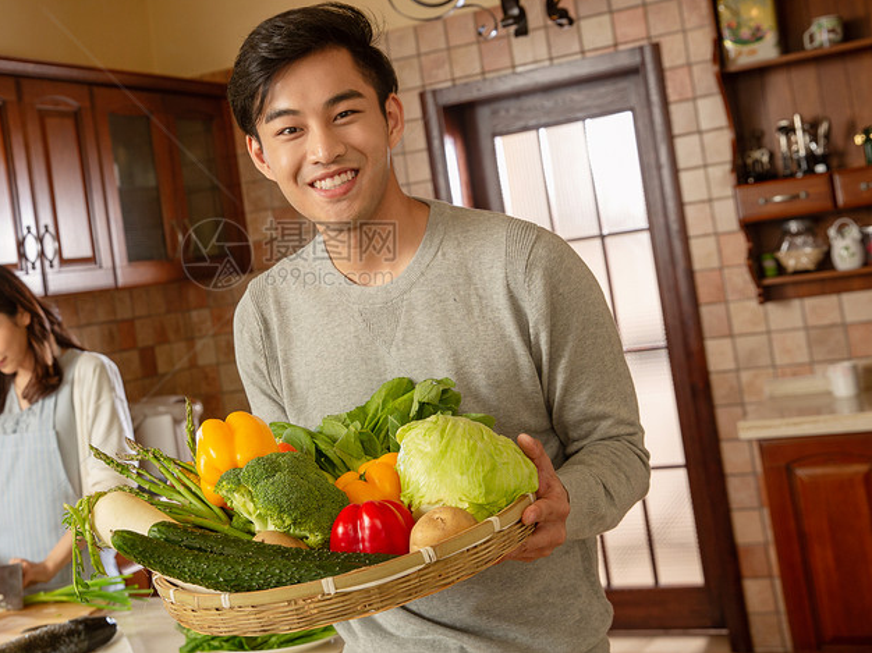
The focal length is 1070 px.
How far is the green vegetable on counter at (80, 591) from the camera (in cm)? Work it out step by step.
Opposite edges: (23, 600), (152, 590)
Physical size ≈ 25.0 cm
Apparent size = √((152 - 23)² + (600 - 590)²) = 129 px
Distance = focal length × physical size / apparent size = 1070 × 25.0 / 129 = 207.4 cm
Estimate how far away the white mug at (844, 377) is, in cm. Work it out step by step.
Opposite edges: (843, 361), (843, 398)
Physical size ≈ 11.8 cm
Apparent size = 398 - 361 = 37 px
Distance = focal length × physical size / apparent size = 1070 × 11.8 / 37 = 341.2 cm
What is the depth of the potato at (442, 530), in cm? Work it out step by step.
Opposite edges: (409, 548), (474, 517)
Physical size ≈ 6.7 cm
Apparent size = √((474 - 409)² + (548 - 517)²) = 72 px
Distance = focal length × physical size / apparent size = 1070 × 6.7 / 72 = 99.6 cm
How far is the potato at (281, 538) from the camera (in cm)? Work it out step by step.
Opposite edges: (253, 537), (308, 546)
Physical size ≈ 5.5 cm
Apparent size = √((308 - 253)² + (546 - 537)²) = 56 px
Distance = focal length × physical size / apparent size = 1070 × 5.5 / 56 = 105.1 cm
